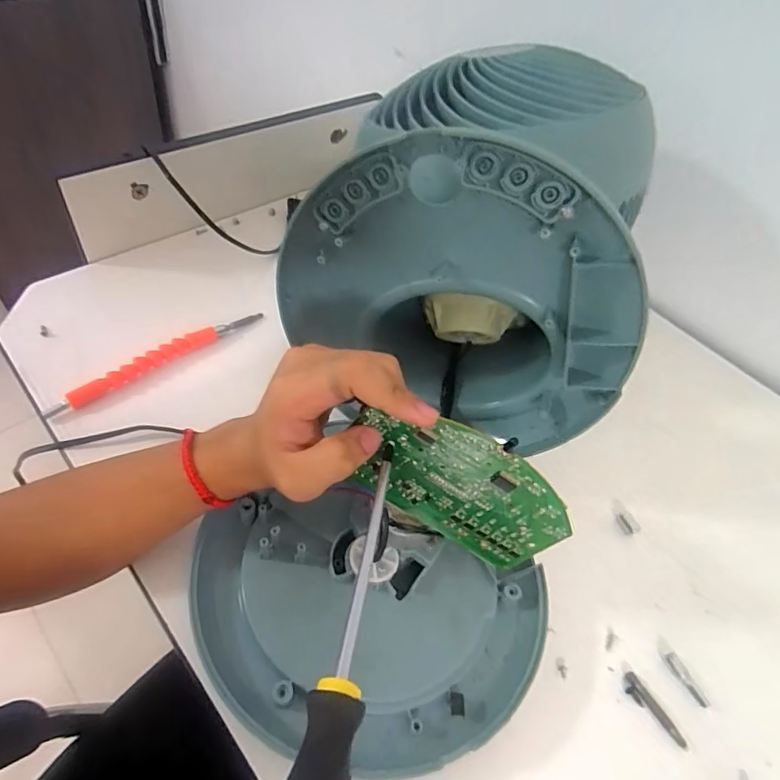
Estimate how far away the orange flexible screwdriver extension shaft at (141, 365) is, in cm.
46.0
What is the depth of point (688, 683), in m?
0.344
